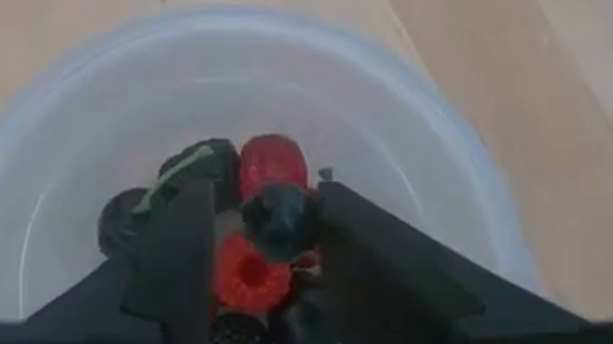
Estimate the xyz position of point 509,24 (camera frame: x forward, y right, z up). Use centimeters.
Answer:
(20.9, 7.3, 5.4)

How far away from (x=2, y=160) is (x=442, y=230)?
92mm

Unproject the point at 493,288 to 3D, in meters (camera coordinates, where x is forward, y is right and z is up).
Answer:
(0.070, 0.021, -0.013)

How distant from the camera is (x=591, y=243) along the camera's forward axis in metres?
0.20

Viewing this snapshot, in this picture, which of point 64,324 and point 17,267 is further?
point 17,267

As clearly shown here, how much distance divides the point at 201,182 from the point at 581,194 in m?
0.15

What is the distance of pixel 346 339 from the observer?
0.304 ft

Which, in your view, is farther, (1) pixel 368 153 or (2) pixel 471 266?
(1) pixel 368 153

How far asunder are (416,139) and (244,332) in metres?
0.07

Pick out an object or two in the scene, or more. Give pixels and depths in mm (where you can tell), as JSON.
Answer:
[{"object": "dark cherry", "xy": [278, 219], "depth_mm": 96}, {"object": "clear cup", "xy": [17, 189]}]

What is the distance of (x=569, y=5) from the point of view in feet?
0.70

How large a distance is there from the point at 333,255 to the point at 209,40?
1.92 inches

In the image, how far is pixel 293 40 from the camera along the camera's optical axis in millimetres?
111

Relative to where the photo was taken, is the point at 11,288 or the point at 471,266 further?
the point at 11,288

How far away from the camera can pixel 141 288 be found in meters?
0.06

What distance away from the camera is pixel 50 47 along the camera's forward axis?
18.5cm

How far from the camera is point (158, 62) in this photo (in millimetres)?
110

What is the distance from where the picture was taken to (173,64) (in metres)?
0.11
